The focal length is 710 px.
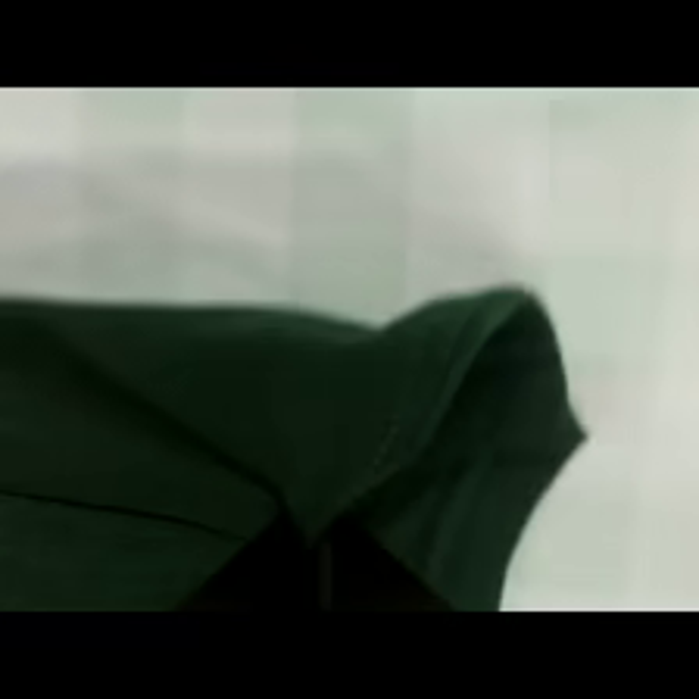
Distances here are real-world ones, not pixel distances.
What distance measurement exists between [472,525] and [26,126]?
0.719 ft

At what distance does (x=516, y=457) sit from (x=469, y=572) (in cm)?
4.3

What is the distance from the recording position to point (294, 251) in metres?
0.25

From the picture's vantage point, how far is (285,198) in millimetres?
252

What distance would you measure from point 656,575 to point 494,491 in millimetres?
66

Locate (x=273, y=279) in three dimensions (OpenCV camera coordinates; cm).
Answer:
(-1.1, -4.0, 25.7)

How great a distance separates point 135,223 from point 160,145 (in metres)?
0.03

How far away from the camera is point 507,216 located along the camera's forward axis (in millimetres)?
236

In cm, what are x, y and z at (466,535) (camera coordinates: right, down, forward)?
(5.4, 4.9, 23.9)

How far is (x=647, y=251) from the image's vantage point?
0.751 ft

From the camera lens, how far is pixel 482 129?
0.23 meters

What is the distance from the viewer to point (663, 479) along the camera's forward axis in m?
0.24

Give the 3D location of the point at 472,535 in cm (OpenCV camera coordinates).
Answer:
(5.7, 4.9, 23.9)

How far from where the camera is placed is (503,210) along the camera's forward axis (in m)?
0.24

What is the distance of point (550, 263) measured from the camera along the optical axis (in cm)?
23.5

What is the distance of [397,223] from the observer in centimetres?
24.4

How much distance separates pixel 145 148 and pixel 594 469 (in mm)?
195

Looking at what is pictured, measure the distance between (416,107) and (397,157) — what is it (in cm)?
1.7
